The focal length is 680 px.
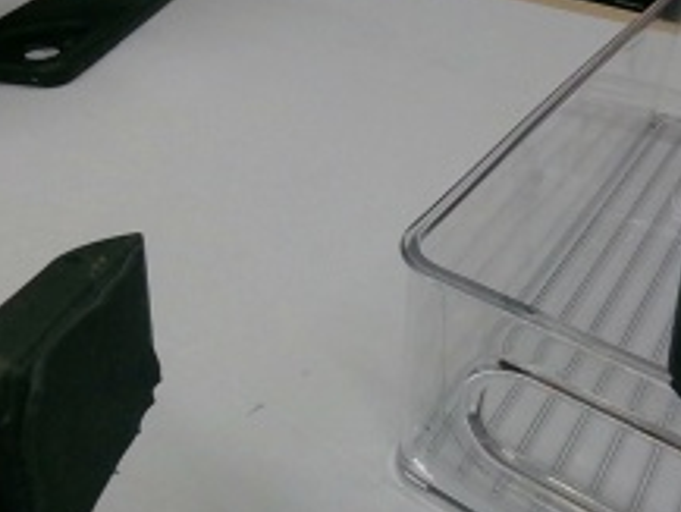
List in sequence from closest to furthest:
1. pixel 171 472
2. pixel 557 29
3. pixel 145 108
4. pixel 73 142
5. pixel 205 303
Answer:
pixel 171 472 < pixel 205 303 < pixel 73 142 < pixel 145 108 < pixel 557 29

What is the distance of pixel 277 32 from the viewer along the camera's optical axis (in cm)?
42.4

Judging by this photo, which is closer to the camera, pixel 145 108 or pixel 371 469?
pixel 371 469

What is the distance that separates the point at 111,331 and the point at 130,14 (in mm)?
392

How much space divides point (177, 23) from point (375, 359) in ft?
1.009

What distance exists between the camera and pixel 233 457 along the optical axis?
187 mm

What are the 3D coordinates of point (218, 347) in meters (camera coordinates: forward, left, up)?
(0.218, 0.039, -0.029)

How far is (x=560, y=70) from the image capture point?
38.4 centimetres

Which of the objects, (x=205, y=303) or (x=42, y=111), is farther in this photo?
(x=42, y=111)

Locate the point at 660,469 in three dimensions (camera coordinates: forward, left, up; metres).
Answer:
(0.177, -0.083, -0.056)

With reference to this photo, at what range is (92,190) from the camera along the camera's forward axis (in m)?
0.285

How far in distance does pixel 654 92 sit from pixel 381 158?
13.2 cm

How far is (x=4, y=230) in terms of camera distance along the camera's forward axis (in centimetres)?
26.3

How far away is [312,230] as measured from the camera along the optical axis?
0.264 meters

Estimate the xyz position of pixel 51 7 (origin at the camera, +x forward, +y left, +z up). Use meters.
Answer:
(0.430, 0.184, 0.158)

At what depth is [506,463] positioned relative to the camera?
0.498 feet

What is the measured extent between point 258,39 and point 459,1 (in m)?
0.155

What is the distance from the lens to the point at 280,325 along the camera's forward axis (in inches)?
8.86

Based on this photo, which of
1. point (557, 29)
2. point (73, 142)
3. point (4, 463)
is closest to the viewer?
point (4, 463)

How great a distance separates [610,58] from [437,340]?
0.427ft

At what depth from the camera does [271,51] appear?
0.400 metres

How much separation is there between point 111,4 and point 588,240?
0.337 meters
